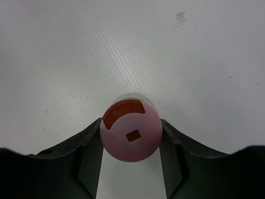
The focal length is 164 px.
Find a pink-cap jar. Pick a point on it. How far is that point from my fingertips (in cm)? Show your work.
Where the fingertips would meet: at (131, 121), depth ≈ 14.9 cm
Pink-cap jar: at (130, 133), depth ≈ 12.1 cm
Forward = object depth - fingertip depth = 12.1 - 14.9 = -2.8 cm
Right of the fingertips ≈ 0.0 cm
Down from the fingertips ≈ 0.5 cm
Total distance = √(forward² + right² + down²) = √((-2.8)² + 0.0² + 0.5²) = 2.8 cm
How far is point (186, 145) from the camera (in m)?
0.083
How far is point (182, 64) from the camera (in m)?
0.222
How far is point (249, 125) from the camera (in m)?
0.220
